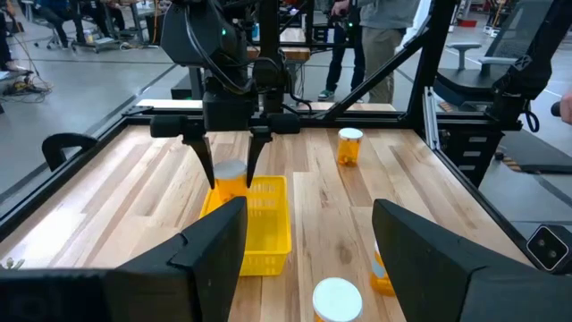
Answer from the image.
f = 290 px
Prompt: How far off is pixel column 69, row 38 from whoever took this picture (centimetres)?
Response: 490.4cm

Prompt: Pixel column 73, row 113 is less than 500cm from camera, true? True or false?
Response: true

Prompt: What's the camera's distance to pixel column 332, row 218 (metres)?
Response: 0.454m

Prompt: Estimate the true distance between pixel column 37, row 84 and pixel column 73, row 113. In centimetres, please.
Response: 115.5cm

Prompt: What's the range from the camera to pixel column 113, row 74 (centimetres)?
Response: 406.8cm

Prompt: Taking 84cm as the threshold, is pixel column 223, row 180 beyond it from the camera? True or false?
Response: false

